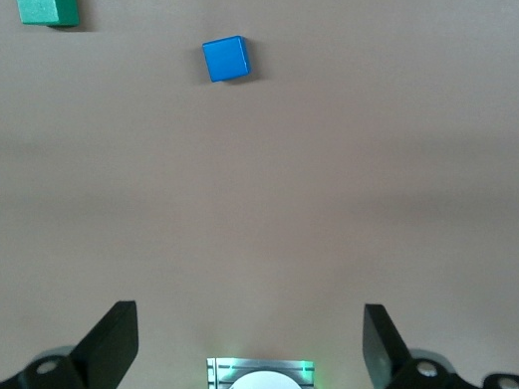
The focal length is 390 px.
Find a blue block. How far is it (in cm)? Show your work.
Pixel: (225, 54)
Edges: (222, 39), (231, 79)
Size in the image = sqrt((231 - 222)^2 + (79 - 39)^2) = 41 px
True size: about 5.0 cm
Depth = focal length * true size / size in the image = 390 * 5.0 / 41 = 47.6 cm
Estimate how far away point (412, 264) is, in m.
0.627
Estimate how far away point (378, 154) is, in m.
0.574
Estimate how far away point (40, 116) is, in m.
0.567
